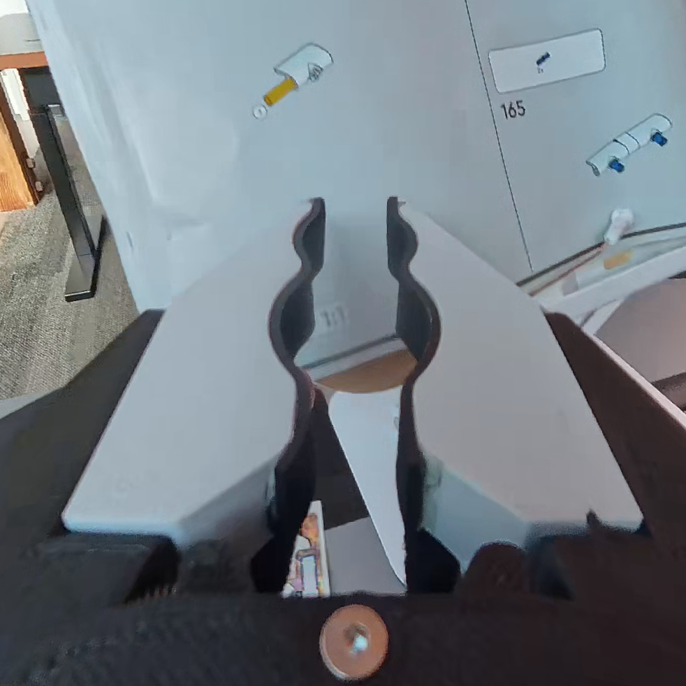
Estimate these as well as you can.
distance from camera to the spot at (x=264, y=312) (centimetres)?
10 cm.
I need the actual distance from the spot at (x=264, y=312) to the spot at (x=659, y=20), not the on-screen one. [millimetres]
228 mm.
